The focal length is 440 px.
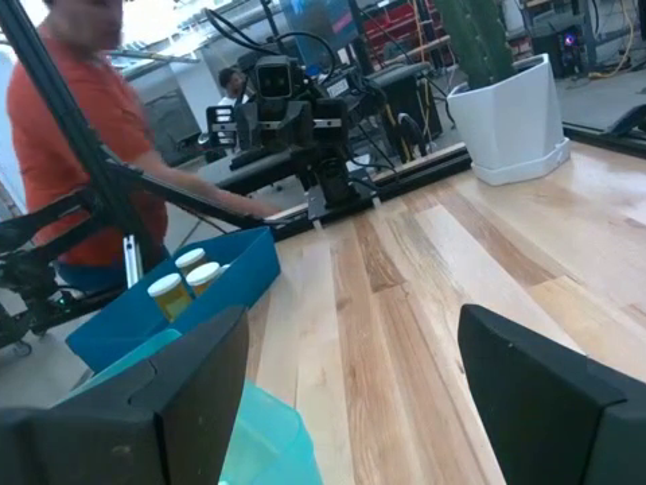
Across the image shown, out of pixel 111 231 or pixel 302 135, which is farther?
pixel 111 231

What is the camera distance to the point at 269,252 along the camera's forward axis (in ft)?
2.07

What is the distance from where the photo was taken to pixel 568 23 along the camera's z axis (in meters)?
4.77

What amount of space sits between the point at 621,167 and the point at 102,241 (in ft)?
2.76

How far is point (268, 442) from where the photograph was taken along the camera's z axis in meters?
0.32

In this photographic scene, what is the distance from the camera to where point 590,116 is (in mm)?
3572

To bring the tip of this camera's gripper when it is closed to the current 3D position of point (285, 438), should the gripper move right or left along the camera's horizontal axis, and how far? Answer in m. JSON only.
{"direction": "left", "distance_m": 0.032}

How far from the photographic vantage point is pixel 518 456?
0.08 meters

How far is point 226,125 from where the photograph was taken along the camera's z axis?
1.919 ft

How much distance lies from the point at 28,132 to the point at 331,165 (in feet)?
1.79

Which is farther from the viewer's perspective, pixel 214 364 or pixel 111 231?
pixel 111 231

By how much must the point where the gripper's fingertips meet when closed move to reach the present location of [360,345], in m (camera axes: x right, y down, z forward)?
(0.028, 0.079, 0.306)

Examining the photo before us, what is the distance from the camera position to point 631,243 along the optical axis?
400 millimetres

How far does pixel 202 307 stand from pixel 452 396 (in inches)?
11.66

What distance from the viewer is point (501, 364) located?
83 mm

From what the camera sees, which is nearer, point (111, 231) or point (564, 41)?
point (111, 231)

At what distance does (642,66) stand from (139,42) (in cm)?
498.7

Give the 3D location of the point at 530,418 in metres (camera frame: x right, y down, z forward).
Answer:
(0.035, 0.030, 0.074)

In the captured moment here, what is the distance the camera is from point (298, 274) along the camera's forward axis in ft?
2.06

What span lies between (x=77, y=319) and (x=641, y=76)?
4954mm

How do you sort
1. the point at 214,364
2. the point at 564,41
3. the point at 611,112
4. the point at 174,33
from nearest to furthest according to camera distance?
the point at 214,364 < the point at 611,112 < the point at 174,33 < the point at 564,41

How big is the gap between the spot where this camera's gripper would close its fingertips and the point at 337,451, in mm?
242

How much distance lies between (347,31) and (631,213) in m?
0.90

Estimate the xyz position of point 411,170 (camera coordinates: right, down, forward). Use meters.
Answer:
(0.162, -0.133, 0.808)

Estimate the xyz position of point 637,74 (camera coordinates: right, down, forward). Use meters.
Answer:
(2.917, -1.557, 4.089)

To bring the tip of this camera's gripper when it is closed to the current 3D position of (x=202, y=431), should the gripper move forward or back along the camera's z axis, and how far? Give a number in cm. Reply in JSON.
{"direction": "back", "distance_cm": 3.2}

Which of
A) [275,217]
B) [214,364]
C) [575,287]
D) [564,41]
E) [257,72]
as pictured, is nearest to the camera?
[214,364]
